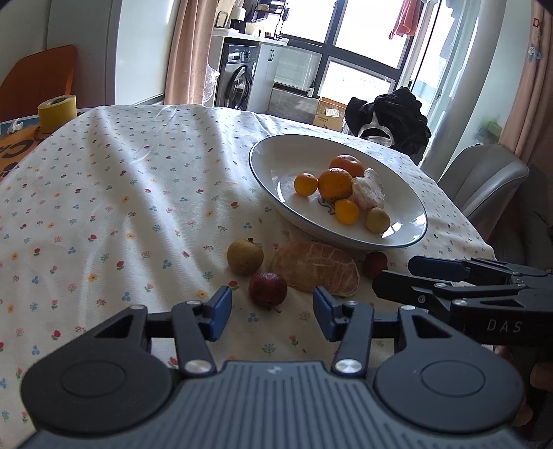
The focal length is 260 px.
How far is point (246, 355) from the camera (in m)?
0.14
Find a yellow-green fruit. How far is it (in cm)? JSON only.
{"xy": [377, 219], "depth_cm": 24.7}
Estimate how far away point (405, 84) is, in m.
2.06
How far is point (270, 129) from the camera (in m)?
0.43
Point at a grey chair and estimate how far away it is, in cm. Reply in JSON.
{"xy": [484, 180], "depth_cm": 84.0}
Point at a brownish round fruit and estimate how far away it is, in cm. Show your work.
Pixel: (244, 256)
Edge pixels: (227, 261), (263, 253)
Apparent size = √((263 − 227)² + (261 − 253)²) = 37 px
Actual size ≈ 2.7 cm
Depth = focal length × actual size ÷ apparent size = 260 × 2.7 ÷ 37 = 19.0 cm
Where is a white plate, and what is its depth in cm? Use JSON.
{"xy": [277, 155], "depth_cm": 29.7}
